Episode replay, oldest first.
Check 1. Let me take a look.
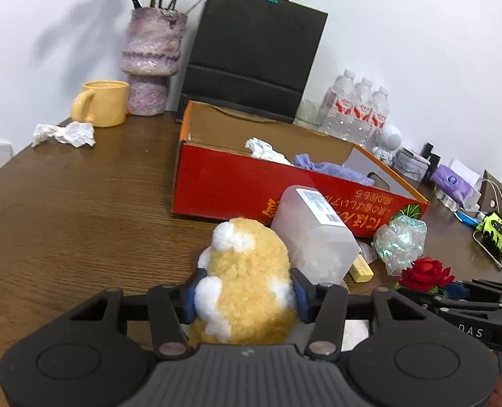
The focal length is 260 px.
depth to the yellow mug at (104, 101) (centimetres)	37.5
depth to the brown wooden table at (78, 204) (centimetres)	21.9
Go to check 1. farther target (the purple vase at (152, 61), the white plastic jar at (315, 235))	purple vase
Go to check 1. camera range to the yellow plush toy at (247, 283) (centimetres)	12.0
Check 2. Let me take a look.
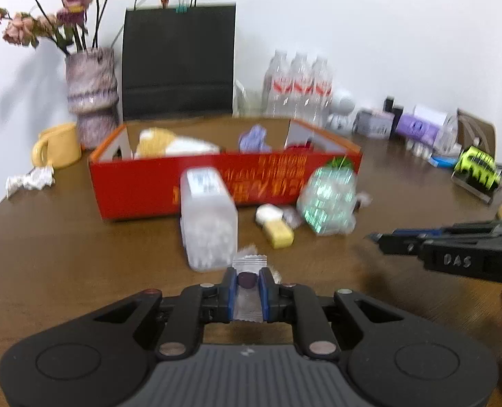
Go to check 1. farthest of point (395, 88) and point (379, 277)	point (395, 88)
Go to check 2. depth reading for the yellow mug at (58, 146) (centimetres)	40.3
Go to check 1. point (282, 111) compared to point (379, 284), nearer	point (379, 284)
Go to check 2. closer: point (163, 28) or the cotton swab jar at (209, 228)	cotton swab jar at (209, 228)
